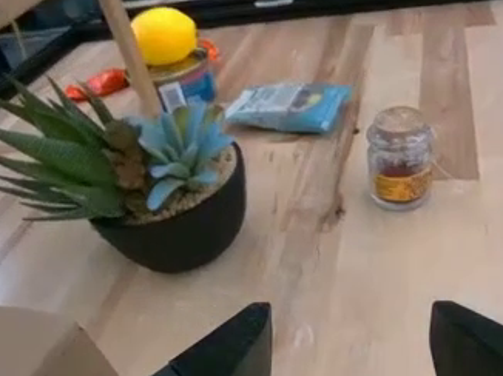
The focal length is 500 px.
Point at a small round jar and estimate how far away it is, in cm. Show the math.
Pixel: (398, 153)
Edge pixels: (400, 107), (400, 208)
Span in the image = 208 − 107 = 101 px
Physical span ≈ 6.6 cm
Depth = focal length × physical span ÷ span in the image = 500 × 6.6 ÷ 101 = 32.7 cm
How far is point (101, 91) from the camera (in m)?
0.57
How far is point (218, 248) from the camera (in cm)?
32.0
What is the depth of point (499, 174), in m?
0.35
